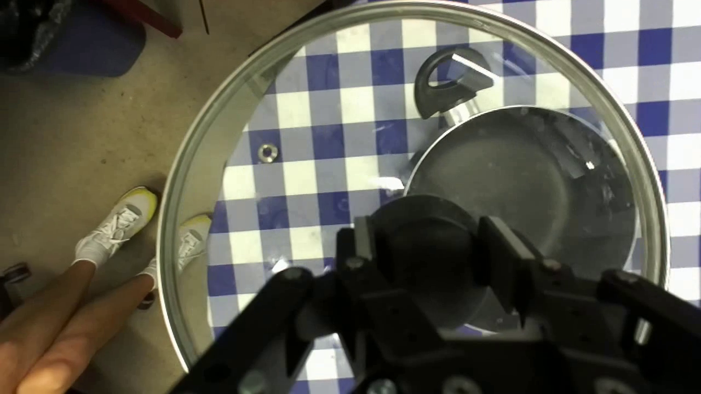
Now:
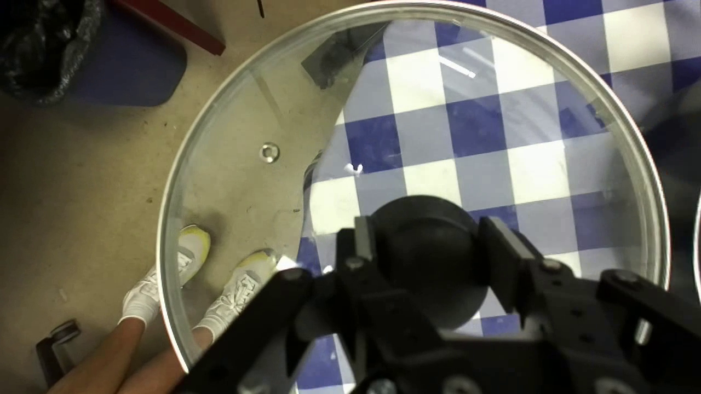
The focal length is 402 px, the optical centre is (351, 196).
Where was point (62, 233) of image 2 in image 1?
[16, 184]
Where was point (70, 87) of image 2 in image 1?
[40, 60]
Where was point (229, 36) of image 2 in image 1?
[186, 22]
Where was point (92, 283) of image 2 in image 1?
[44, 231]
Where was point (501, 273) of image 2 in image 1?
on the gripper
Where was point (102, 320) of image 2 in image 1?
[52, 264]
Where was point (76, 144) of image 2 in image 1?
[34, 103]
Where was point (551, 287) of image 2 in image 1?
on the gripper
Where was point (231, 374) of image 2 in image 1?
on the gripper
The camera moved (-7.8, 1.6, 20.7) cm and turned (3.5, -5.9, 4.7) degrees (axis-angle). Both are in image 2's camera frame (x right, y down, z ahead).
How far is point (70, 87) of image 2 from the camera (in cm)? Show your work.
In image 1: (40, 60)
Lens distortion: small
Without the rotation = (40, 60) rotated by (-3.5, 5.9, -4.7) degrees = (98, 117)
Disparity in y = 117 − 87 = 30 px
Pixels from centre = 117 − 196 = -79 px
Depth = (focal length × move down − pixels from centre × move ahead) ÷ disparity = (402 × 1.6 − (-79) × 20.7) ÷ 30 = (643.2 − (-1635.3)) ÷ 30 = 2278.5 ÷ 30 = 76.0 cm
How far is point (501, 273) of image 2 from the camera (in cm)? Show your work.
In image 1: it moves with the camera, so can't triangulate
Estimated depth ≈ 14.8 cm
